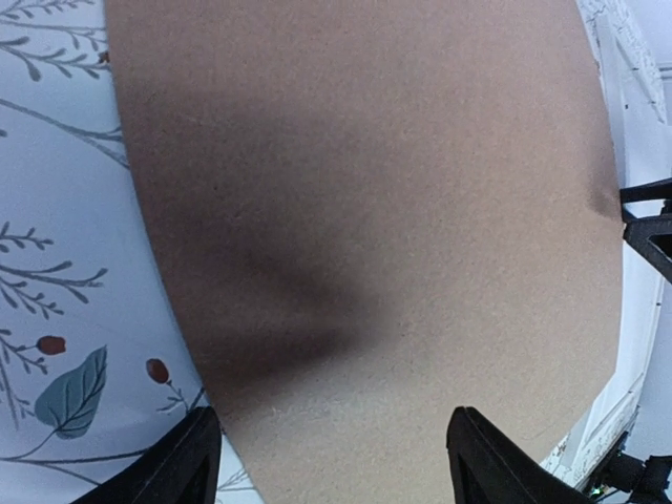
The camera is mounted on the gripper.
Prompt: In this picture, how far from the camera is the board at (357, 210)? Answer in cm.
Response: Roughly 11.3 cm.

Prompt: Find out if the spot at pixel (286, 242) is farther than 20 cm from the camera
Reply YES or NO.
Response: NO

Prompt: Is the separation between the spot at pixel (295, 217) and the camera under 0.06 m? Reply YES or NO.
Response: NO

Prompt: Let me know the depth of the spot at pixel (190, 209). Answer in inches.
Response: About 3.5 in.

